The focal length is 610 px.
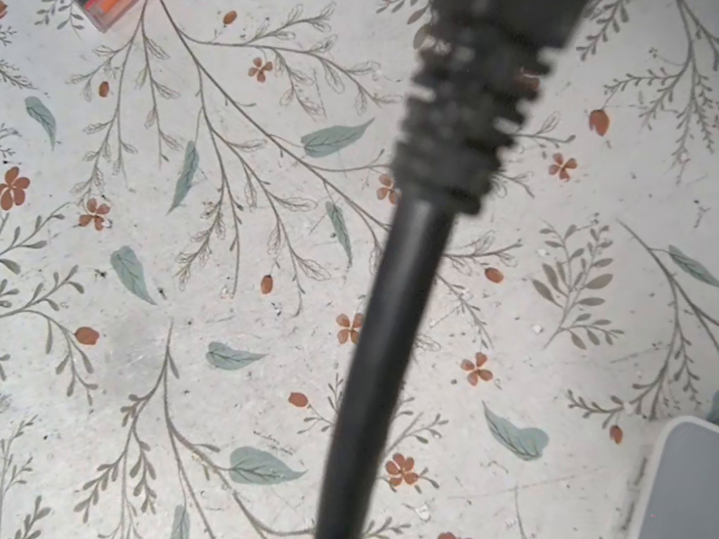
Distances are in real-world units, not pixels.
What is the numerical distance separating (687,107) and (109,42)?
277 mm

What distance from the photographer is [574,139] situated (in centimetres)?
27.8

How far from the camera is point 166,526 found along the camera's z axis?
0.247 metres

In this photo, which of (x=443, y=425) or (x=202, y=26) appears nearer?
(x=443, y=425)

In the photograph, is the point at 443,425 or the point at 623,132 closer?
the point at 443,425

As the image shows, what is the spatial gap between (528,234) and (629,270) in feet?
0.142

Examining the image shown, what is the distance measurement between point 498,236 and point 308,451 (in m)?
0.118

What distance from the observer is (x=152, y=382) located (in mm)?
262

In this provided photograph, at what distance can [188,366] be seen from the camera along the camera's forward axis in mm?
263

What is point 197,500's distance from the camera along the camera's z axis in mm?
249

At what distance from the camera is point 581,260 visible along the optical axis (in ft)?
0.867

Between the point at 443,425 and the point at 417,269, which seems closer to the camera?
the point at 417,269

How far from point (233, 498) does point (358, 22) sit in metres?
0.214

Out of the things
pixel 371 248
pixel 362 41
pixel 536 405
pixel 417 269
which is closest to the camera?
pixel 417 269

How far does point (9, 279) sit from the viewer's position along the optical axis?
0.278 metres

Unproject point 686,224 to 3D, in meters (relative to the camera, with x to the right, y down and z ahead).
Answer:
(0.137, -0.018, 0.266)

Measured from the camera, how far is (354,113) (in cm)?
28.8

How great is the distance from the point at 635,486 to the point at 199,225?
0.680 feet

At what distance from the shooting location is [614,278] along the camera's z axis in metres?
0.262

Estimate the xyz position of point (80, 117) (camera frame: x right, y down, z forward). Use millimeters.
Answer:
(-140, -71, 297)

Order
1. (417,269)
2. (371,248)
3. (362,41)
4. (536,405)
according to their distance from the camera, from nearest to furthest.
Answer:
(417,269) < (536,405) < (371,248) < (362,41)

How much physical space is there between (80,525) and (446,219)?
0.246m

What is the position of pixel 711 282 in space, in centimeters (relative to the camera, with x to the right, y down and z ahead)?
(14.4, 0.5, 25.9)
